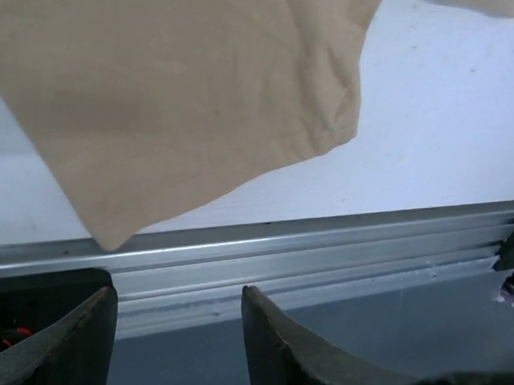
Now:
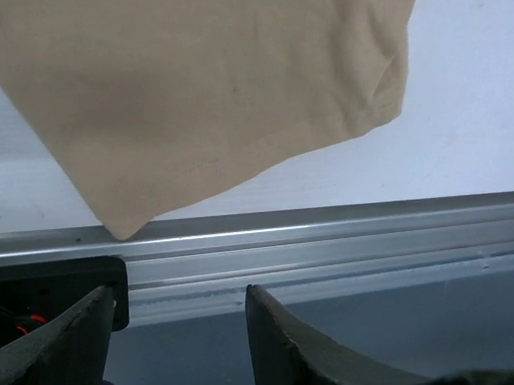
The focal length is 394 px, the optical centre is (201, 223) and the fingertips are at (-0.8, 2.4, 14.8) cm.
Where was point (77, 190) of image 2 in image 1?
[70, 202]
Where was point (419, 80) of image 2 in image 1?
[372, 107]
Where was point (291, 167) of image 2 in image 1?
[263, 182]
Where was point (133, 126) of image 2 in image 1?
[124, 143]
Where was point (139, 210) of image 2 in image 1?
[127, 222]
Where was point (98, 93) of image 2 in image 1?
[94, 113]
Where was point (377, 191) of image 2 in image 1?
[339, 205]
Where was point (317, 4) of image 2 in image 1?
[286, 41]
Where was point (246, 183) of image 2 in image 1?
[224, 197]
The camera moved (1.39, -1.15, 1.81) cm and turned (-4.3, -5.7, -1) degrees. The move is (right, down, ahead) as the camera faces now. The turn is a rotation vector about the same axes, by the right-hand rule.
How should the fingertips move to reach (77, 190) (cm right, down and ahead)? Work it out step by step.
Same point in image 1: (70, 202)
Lens distortion: small
With the camera's turn undone = (70, 202) rotated by (4.3, 5.7, 1) degrees = (112, 171)
Shift in x = 112 - 77 = 35 px
Pixels from centre = 112 - 201 = -89 px
Depth = (focal length × move right - pixels from centre × move ahead) / shift = (394 × 1.39 - (-89) × 1.81) / 35 = (547.66 - (-161.09)) / 35 = 708.75 / 35 = 20.2 cm
Right of the camera = (x - centre x) × depth / focal length = (77 - 201) × 20.2 / 394 = -6.4 cm
Down from the camera = (y - centre y) × depth / focal length = (190 - 223) × 20.2 / 394 = -1.7 cm
From the fingertips = (right, down, depth) - fingertips = (-6.4, -1.7, 20.2) - (-0.8, 2.4, 14.8) = (-5.6, -4.1, 5.4) cm
Between the fingers? no
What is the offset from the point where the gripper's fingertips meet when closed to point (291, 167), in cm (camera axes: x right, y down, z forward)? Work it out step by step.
Same point in image 1: (263, 182)
Lens distortion: small
With the camera's turn undone = (263, 182) rotated by (4.3, 5.7, 1) degrees = (306, 152)
Shift in x = 306 - 291 = 15 px
Pixels from centre = 306 - 201 = 105 px
Depth = (focal length × move right - pixels from centre × move ahead) / shift = (394 × 1.39 - 105 × 1.81) / 15 = (547.66 - 190.05) / 15 = 357.61 / 15 = 23.8 cm
Right of the camera = (x - centre x) × depth / focal length = (291 - 201) × 23.8 / 394 = 5.4 cm
Down from the camera = (y - centre y) × depth / focal length = (167 - 223) × 23.8 / 394 = -3.4 cm
From the fingertips = (right, down, depth) - fingertips = (5.4, -3.4, 23.8) - (-0.8, 2.4, 14.8) = (6.2, -5.8, 9.0) cm
Between the fingers? no
